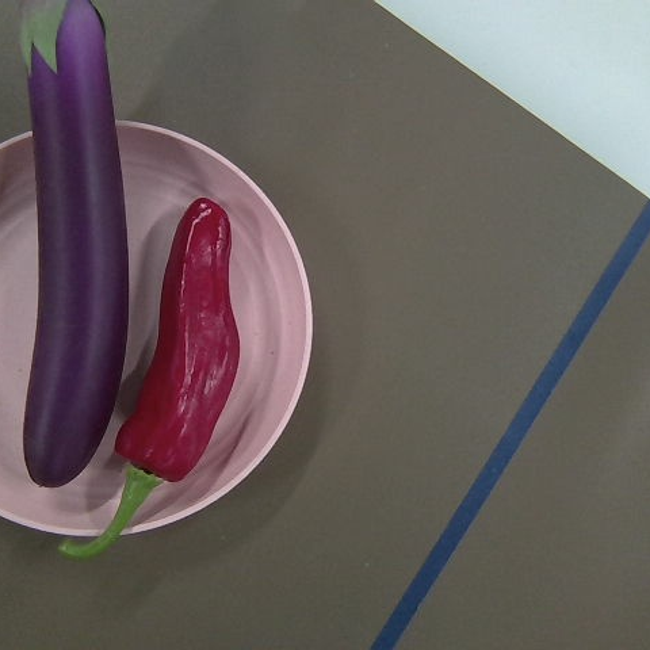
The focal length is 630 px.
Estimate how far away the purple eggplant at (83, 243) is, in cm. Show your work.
True size ≈ 3.8 cm
Edge pixels: (39, 243), (127, 243)
Apparent size = 127 − 39 = 88 px
Distance from the camera = focal length × true size / apparent size = 630 × 3.8 / 88 = 27.2 cm
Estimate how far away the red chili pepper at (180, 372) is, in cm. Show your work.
True size ≈ 14.5 cm
Edge pixels: (124, 527), (231, 234)
Apparent size = √((231 − 124)² + (527 − 234)²) = 312 px
Distance from the camera = focal length × true size / apparent size = 630 × 14.5 / 312 = 29.3 cm
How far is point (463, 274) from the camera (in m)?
0.343
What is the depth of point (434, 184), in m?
0.348
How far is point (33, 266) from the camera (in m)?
0.321
